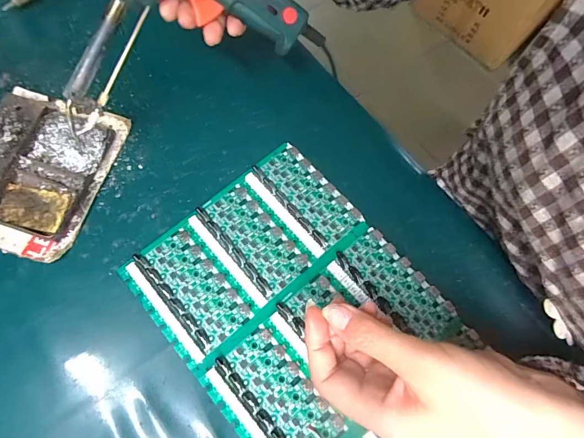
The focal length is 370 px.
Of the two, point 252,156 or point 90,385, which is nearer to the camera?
point 90,385

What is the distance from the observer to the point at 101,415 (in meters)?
0.266

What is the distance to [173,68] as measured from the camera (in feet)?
1.204

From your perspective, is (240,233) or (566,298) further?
(240,233)

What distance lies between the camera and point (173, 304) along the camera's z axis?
29.0 cm

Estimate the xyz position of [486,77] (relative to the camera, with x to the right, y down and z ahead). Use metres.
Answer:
(0.651, -0.477, 1.310)

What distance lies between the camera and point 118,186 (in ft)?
1.065

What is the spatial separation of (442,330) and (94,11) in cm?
46.2

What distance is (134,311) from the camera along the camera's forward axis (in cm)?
29.2

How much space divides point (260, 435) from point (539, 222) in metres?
0.232

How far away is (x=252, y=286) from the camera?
303 millimetres

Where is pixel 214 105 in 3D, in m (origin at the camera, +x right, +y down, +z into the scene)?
(-0.076, -0.111, 0.361)

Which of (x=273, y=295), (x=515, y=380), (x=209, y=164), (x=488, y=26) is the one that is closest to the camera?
(x=515, y=380)

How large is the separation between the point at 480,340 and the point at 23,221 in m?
0.381

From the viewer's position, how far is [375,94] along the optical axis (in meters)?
1.367

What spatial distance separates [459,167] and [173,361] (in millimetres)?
287

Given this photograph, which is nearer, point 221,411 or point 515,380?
point 515,380

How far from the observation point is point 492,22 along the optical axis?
1222 millimetres

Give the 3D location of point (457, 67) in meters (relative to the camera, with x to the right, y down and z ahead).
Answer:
(0.558, -0.515, 1.309)

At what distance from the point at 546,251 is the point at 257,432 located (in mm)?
226

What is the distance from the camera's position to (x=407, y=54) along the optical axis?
4.272 feet

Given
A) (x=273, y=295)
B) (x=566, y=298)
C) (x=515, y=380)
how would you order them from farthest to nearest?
1. (x=273, y=295)
2. (x=566, y=298)
3. (x=515, y=380)

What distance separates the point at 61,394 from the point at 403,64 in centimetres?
136.2
